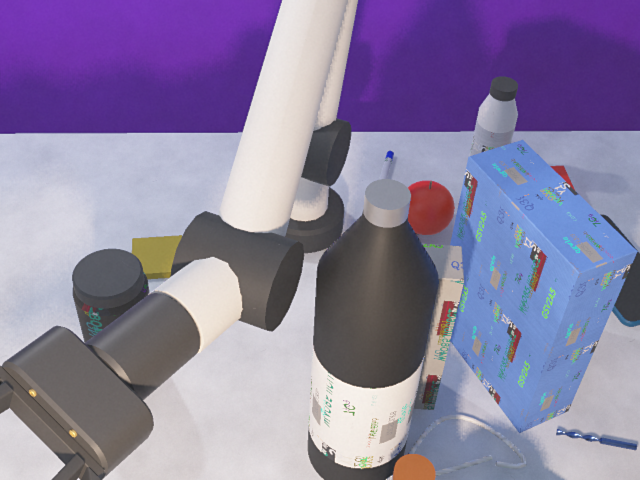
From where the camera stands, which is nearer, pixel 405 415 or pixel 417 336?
pixel 417 336

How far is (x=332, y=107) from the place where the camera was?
0.860 meters

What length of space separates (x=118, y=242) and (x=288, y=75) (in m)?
0.374

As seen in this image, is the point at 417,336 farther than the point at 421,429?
No

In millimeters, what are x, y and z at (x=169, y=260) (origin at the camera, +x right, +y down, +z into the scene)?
(-161, 22, 926)

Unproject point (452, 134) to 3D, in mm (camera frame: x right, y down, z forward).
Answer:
(171, -136, 1113)

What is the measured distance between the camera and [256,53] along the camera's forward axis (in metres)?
1.215

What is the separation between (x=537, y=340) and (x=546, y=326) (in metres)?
0.023

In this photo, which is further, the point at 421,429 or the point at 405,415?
the point at 421,429

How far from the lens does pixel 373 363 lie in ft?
2.039

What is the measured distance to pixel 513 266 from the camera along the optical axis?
72.4 centimetres

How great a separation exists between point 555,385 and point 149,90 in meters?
0.749

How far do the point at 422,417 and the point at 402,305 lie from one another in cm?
25.7

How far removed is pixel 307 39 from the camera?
0.679 metres

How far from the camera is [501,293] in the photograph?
0.755 m

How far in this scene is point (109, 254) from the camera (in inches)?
29.91

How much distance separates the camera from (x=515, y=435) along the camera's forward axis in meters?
0.800
